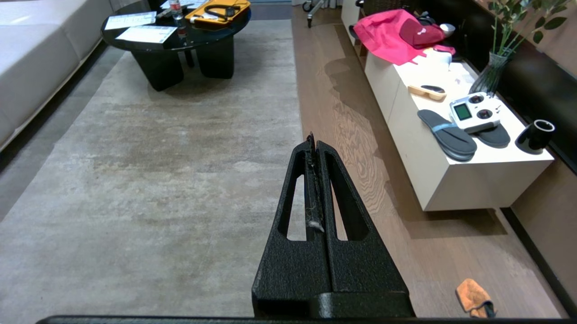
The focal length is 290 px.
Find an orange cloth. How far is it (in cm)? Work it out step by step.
Pixel: (473, 297)
Opposite edges: (461, 306), (488, 293)
Size in the image = √((488 − 461)² + (306 − 293)²) = 30 px
Actual size ≈ 10.3 cm
Depth = focal length × actual size ÷ size in the image = 290 × 10.3 ÷ 30 = 99.6 cm
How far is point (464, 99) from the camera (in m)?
1.148
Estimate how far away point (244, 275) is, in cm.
115.8
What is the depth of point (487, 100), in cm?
110.0
